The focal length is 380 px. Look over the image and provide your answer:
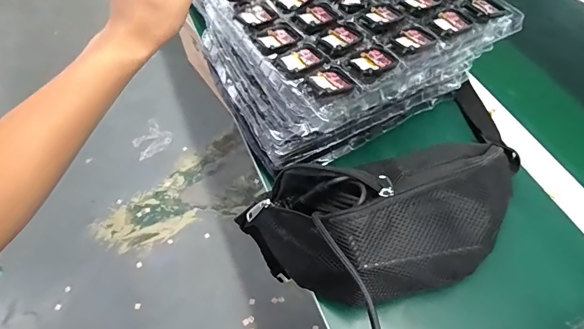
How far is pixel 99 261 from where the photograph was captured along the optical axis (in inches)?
45.17

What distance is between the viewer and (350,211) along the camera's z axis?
33.4cm

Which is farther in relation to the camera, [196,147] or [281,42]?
[196,147]

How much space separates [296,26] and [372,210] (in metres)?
0.231

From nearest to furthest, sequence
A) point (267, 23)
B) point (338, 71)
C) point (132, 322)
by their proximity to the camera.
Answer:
point (338, 71) → point (267, 23) → point (132, 322)

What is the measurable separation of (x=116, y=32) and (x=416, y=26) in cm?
30.5

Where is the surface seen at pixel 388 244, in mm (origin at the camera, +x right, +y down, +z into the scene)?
(86, 71, 337)

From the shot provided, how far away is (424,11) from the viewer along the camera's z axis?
42.7cm

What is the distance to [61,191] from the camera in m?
1.215

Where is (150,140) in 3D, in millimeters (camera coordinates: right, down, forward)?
(-513, -87, 1373)

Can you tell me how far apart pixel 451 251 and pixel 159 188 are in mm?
1113

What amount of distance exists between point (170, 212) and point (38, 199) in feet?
3.068

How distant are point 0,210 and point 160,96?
1128mm

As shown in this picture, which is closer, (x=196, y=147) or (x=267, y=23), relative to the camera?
(x=267, y=23)

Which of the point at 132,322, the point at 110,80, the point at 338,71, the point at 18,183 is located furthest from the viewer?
the point at 132,322

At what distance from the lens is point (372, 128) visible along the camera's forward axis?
480 millimetres

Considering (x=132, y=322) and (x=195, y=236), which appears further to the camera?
(x=195, y=236)

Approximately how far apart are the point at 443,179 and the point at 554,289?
0.171 meters

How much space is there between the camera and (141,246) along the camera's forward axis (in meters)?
1.164

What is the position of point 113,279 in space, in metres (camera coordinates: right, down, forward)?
(-0.526, 0.336, 1.113)

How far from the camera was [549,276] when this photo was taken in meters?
0.390

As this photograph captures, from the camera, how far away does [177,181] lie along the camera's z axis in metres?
1.301

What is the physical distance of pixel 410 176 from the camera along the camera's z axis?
0.356 metres
